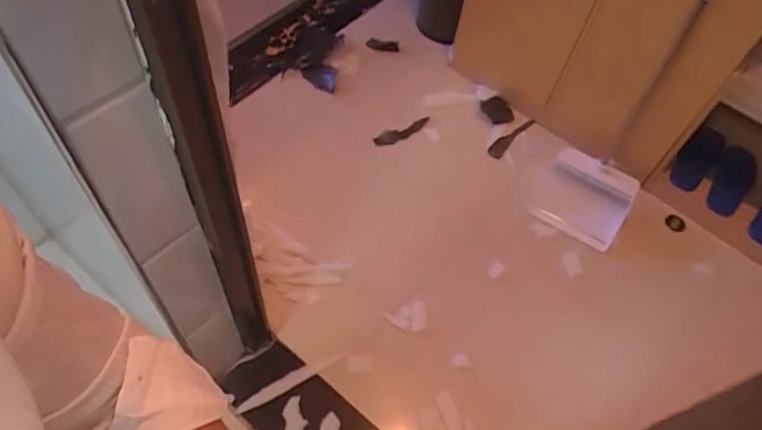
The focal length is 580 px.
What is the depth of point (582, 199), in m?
1.66
